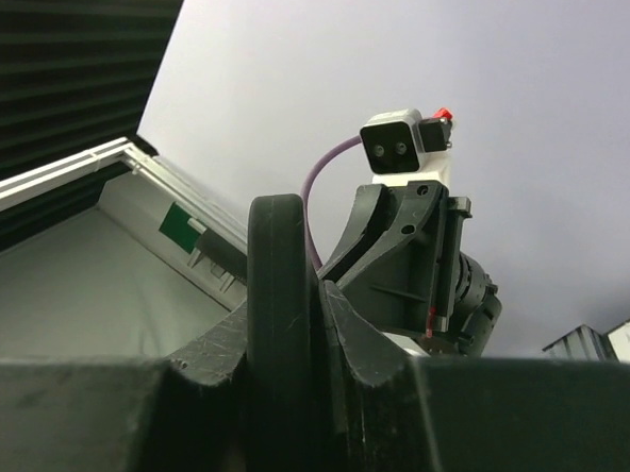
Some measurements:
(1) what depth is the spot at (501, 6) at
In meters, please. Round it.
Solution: 0.57 m
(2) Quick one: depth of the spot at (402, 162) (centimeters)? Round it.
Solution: 31 cm
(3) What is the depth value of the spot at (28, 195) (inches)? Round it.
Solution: 26 in
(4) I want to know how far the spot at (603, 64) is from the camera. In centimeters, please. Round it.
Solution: 57 cm
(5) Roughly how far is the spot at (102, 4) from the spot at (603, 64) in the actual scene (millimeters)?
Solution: 2474 mm
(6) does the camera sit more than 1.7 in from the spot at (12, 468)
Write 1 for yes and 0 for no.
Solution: 0
